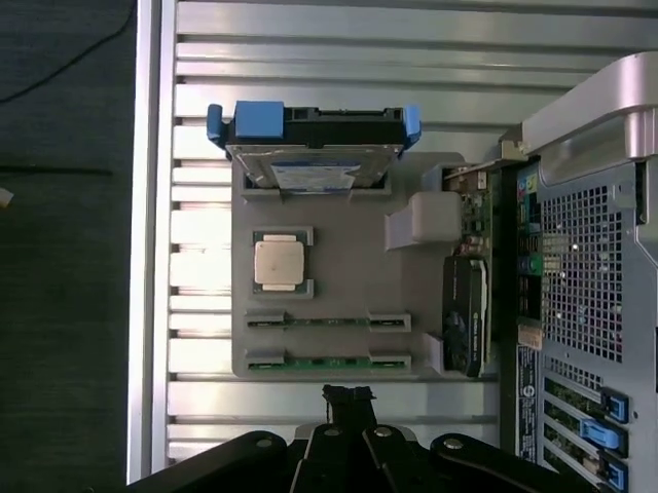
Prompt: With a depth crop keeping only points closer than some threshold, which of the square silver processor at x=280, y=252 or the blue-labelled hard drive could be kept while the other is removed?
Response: the blue-labelled hard drive

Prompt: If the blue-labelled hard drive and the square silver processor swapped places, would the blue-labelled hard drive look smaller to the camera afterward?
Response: yes

